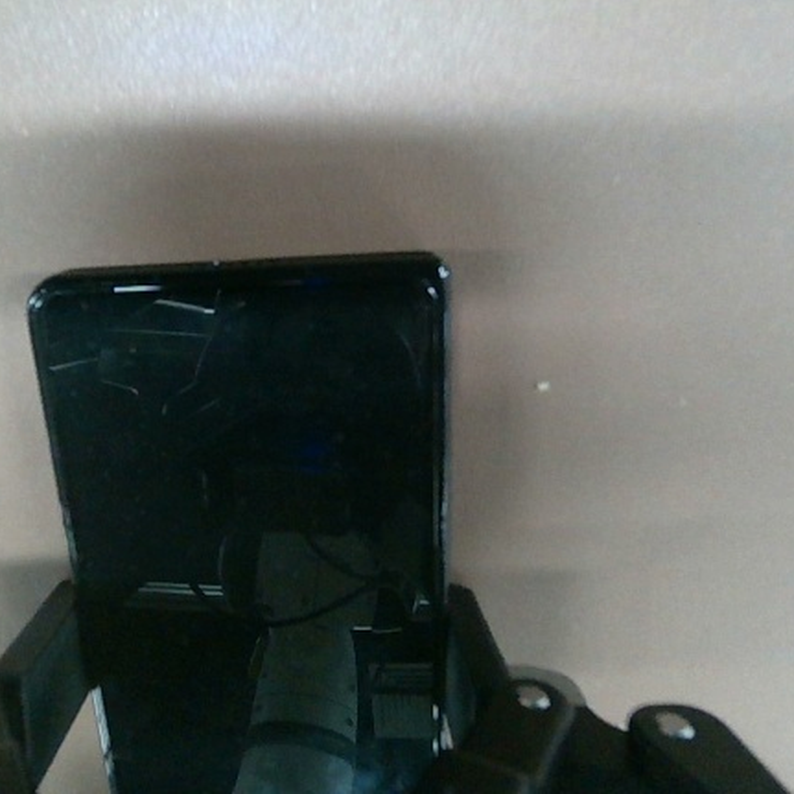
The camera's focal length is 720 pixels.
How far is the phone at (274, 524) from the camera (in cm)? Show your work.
Actual span ≈ 7.0 cm
Edge pixels: (65, 524), (446, 524)
Span in pixels = 446 - 65 = 381 px
Depth = focal length · actual span / span in pixels = 720 · 7.0 / 381 = 13.2 cm
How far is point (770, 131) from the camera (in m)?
0.120
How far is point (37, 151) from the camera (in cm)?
12.1
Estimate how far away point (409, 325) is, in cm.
11.8
